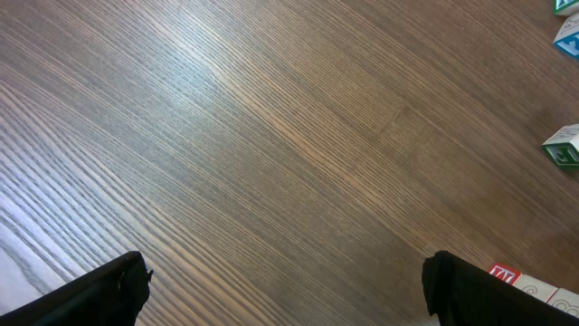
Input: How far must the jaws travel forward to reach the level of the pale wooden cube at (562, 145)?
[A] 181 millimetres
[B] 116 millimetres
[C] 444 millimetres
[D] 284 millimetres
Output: [A] 181 millimetres
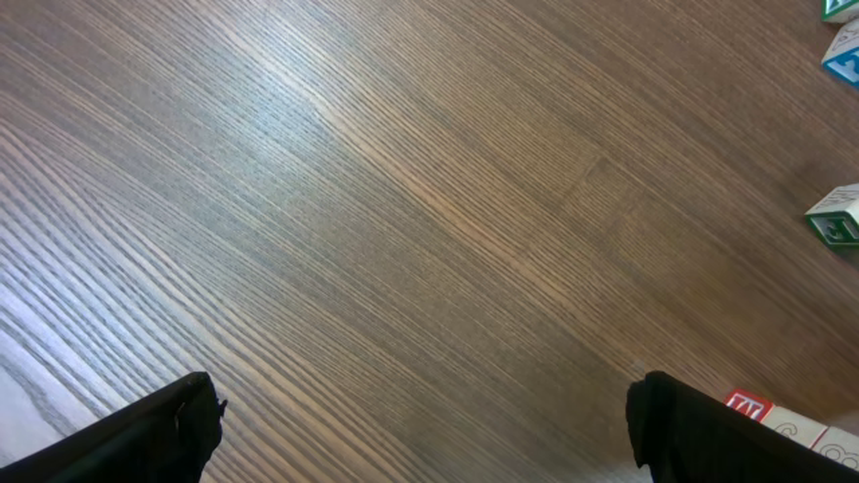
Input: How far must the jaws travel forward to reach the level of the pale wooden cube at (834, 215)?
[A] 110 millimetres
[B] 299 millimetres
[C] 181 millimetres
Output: [C] 181 millimetres
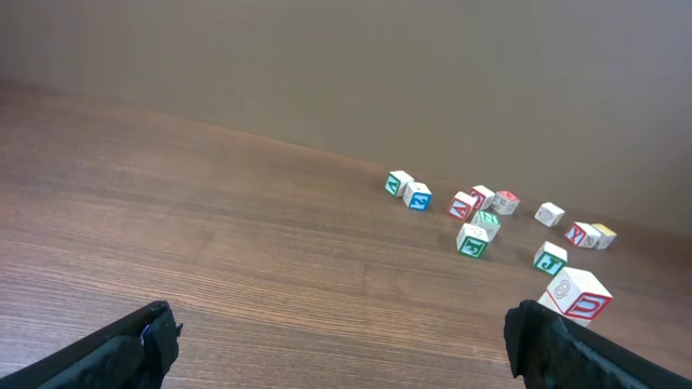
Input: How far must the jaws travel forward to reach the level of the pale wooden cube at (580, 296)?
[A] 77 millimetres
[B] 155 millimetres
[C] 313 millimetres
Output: [B] 155 millimetres
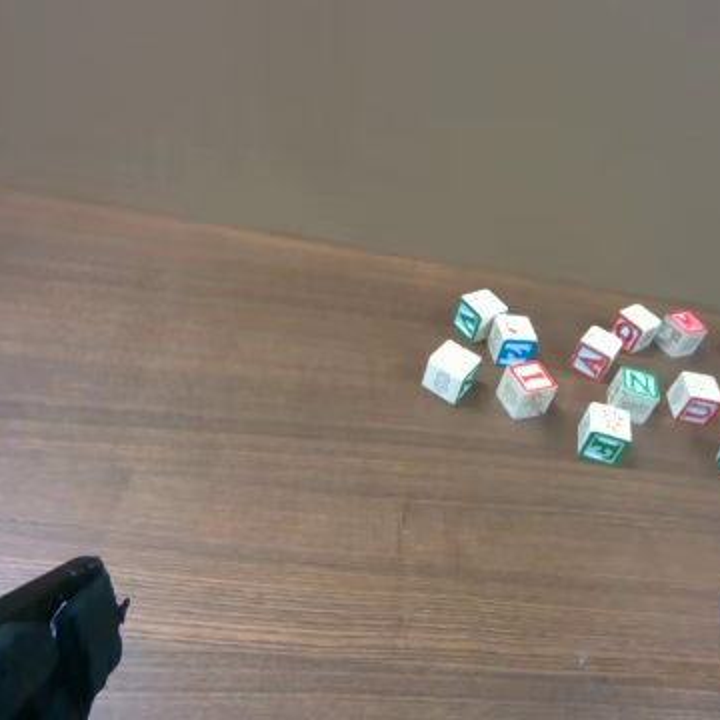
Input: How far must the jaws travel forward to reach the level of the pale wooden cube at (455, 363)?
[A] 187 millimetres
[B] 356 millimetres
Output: [B] 356 millimetres
